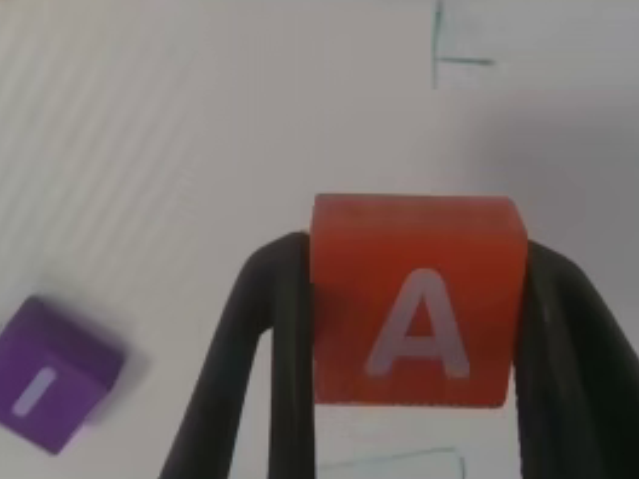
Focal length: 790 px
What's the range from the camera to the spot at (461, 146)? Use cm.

Depth: 18 centimeters.

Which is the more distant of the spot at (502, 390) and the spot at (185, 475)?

That's the spot at (502, 390).

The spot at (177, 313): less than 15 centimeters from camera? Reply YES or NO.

NO.

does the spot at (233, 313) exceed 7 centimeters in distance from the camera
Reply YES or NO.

YES.

